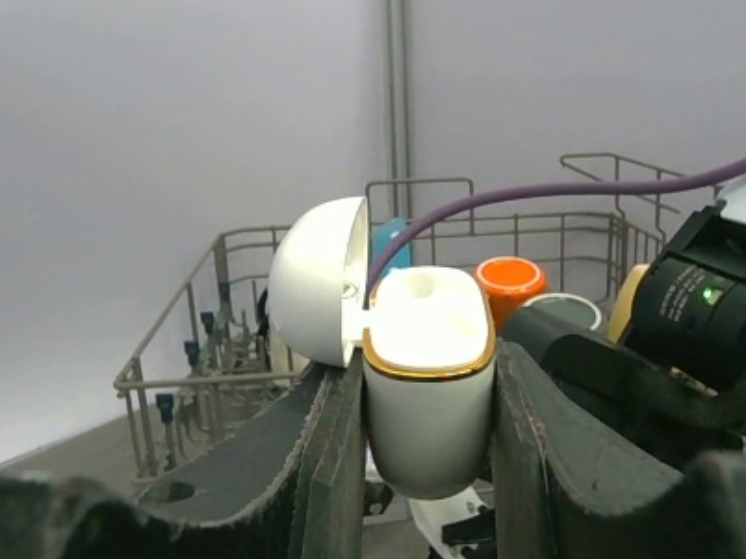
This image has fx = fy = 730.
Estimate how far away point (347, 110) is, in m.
0.999
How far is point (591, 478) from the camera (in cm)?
7.8
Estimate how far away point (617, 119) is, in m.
0.869
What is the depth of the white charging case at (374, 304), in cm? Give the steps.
Real size ≈ 5.4 cm
Edge pixels: (307, 212), (484, 455)
Size in the image = √((484 − 307)² + (455 − 212)²) = 301 px
Distance = focal length × real size ÷ size in the image = 730 × 5.4 ÷ 301 = 13.1 cm
